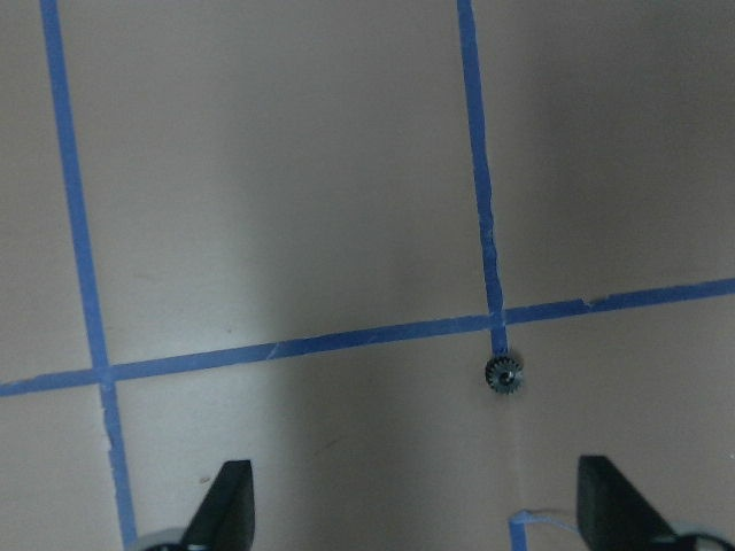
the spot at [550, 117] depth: 323 mm
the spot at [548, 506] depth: 338 mm
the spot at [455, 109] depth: 321 mm
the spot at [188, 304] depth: 325 mm
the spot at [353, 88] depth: 319 mm
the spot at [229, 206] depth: 322 mm
